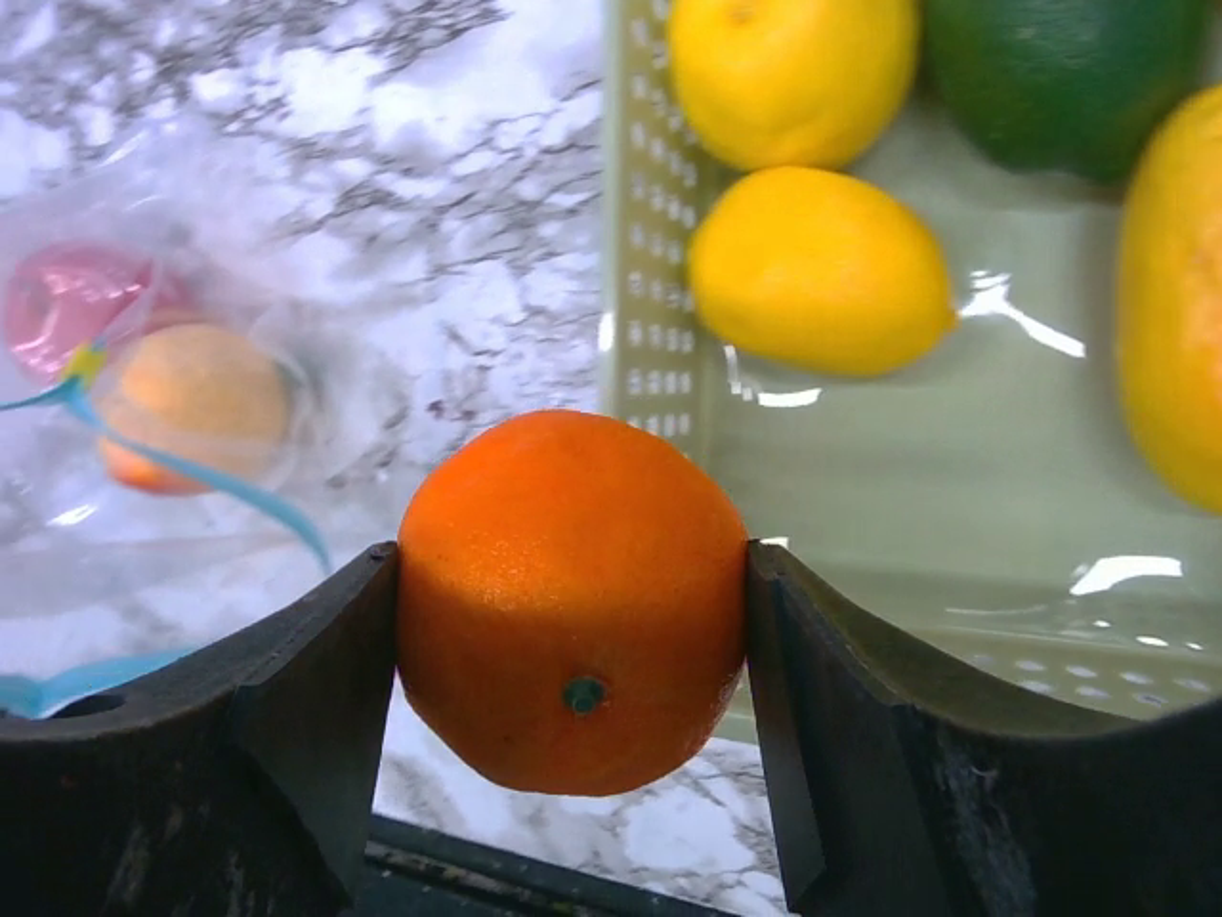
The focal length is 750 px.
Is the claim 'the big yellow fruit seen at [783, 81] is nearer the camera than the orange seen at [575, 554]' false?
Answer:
yes
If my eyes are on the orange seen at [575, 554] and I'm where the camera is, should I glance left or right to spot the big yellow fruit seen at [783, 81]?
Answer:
right
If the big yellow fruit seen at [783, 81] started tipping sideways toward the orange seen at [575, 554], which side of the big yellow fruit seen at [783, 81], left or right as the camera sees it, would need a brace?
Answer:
left
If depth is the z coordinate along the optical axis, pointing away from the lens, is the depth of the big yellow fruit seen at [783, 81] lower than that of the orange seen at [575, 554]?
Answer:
no
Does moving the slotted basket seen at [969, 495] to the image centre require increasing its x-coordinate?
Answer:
no
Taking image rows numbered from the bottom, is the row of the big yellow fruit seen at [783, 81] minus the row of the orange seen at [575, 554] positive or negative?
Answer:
positive
